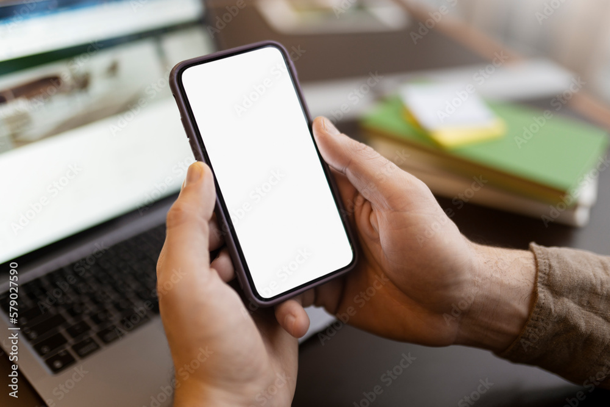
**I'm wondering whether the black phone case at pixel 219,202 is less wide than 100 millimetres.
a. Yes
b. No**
a. Yes

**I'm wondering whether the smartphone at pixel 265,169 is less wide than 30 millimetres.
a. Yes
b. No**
b. No

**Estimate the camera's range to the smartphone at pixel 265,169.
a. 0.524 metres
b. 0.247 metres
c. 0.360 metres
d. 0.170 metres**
c. 0.360 metres

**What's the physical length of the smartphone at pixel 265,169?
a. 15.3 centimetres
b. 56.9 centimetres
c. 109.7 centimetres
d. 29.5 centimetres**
a. 15.3 centimetres

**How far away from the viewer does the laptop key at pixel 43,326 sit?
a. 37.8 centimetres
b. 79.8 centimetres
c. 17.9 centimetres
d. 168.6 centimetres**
a. 37.8 centimetres

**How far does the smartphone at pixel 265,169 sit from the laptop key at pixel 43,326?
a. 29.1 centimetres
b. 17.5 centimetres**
b. 17.5 centimetres

